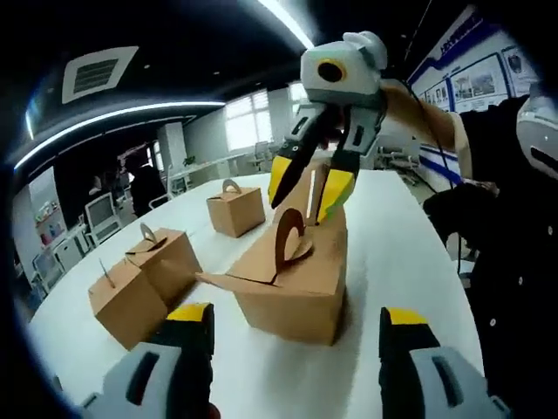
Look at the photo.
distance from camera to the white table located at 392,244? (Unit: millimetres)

roughly 287 millimetres

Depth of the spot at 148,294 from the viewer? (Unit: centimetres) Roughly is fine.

roughly 17 centimetres

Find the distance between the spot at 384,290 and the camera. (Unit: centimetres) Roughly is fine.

roughly 21 centimetres

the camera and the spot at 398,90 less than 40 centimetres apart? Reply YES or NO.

YES

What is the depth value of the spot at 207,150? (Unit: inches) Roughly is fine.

roughly 201 inches

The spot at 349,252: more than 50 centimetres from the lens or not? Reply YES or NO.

NO

